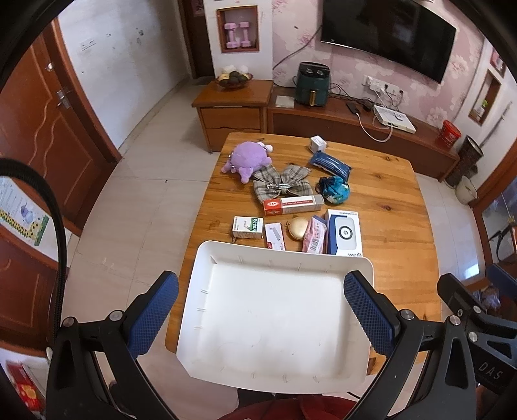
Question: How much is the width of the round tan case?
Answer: 4.3 centimetres

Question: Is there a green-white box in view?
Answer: yes

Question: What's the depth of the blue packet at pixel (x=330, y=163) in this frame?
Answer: 49.7 centimetres

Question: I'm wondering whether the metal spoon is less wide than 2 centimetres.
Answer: I'd need a view that shows the metal spoon, and this one doesn't.

